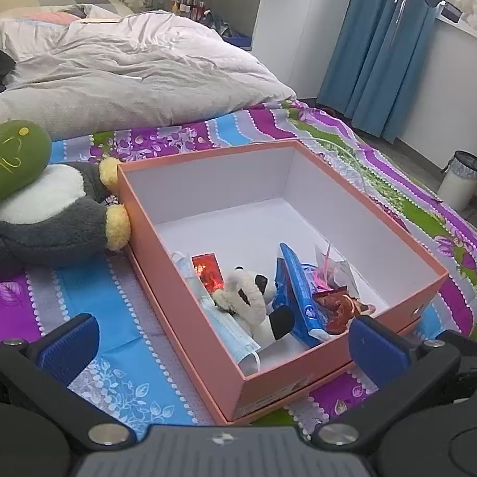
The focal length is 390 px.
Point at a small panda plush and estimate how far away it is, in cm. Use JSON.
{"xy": [247, 294], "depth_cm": 44.4}
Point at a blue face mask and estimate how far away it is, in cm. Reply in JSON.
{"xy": [241, 346], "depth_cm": 39.2}
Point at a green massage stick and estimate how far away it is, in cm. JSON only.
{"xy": [15, 150], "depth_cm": 43.5}
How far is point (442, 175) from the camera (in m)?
2.115
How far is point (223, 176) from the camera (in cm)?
60.6
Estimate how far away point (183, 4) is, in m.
1.897
